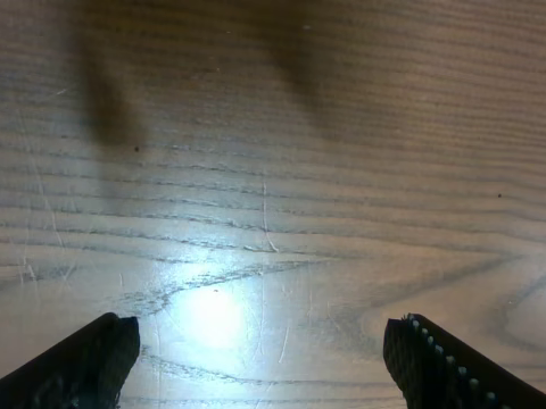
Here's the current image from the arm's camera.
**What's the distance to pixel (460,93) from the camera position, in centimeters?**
16.0 cm.

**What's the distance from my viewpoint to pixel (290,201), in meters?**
0.159 m.

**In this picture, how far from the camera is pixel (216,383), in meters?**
0.185 m.

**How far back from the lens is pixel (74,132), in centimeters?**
13.0 cm.

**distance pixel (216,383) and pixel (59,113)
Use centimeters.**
14.3 cm.

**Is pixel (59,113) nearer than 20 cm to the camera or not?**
Yes.

